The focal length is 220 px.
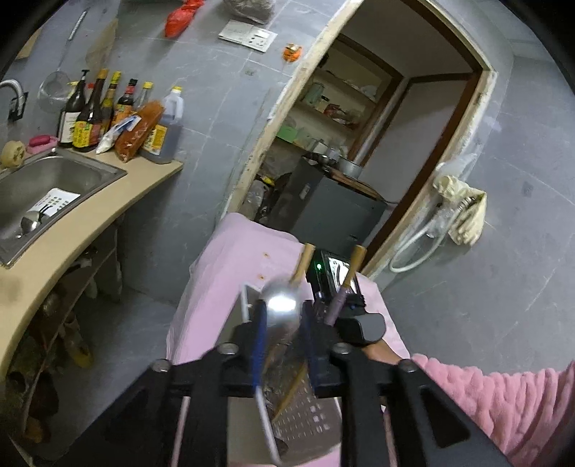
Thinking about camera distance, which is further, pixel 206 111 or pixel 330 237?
pixel 330 237

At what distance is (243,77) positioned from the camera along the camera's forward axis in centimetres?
53.4

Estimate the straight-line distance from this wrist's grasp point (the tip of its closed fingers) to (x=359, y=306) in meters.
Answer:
0.10

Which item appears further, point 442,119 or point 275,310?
point 442,119

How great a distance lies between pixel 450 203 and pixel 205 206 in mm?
963

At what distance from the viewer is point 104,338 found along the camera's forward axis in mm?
686

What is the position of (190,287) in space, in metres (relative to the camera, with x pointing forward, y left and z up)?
(0.365, 0.166, -0.066)

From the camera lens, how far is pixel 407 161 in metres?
1.22

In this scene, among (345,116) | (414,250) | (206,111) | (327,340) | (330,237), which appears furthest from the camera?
(345,116)

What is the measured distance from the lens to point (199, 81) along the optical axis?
52.0cm

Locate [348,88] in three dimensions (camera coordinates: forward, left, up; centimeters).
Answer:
(157.0, -58.9, 148.7)

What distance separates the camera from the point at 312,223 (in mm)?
1250

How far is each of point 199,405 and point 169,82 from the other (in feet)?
2.74

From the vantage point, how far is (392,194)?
1.29 meters

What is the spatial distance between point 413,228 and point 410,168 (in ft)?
1.84

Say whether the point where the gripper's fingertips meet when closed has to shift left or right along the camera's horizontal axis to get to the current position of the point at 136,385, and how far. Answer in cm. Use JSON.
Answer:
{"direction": "left", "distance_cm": 5.2}

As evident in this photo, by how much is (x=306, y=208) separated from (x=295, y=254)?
0.71 m

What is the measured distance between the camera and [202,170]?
2.295ft

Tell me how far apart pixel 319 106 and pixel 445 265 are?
5.494 ft

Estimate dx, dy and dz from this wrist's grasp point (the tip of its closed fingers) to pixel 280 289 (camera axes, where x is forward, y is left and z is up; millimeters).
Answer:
(5, 2, 11)

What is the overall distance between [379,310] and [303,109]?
186.6 cm

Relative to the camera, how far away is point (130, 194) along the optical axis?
399mm

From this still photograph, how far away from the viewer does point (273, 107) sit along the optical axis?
1.992ft

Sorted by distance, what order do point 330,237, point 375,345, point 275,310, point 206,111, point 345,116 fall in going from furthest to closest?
1. point 345,116
2. point 330,237
3. point 206,111
4. point 375,345
5. point 275,310

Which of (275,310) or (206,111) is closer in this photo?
(275,310)

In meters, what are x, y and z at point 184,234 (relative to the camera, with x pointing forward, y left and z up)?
(0.829, 0.402, 0.065)

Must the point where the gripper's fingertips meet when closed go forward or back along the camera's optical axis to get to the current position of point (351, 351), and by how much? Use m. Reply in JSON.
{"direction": "back", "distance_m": 0.052}
